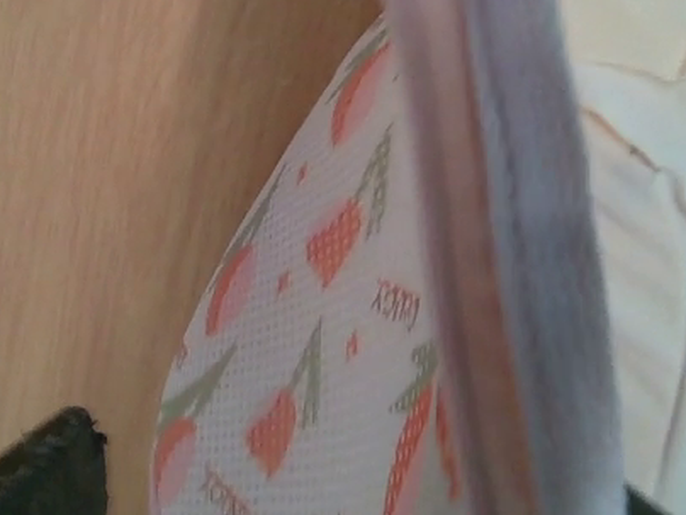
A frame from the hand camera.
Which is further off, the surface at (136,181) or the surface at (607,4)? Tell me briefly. The surface at (136,181) sits farther back.
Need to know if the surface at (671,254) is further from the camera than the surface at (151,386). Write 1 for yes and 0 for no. 0
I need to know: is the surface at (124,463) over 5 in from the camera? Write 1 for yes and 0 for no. 1
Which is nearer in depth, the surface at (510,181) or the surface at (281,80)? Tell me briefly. The surface at (510,181), it seems.
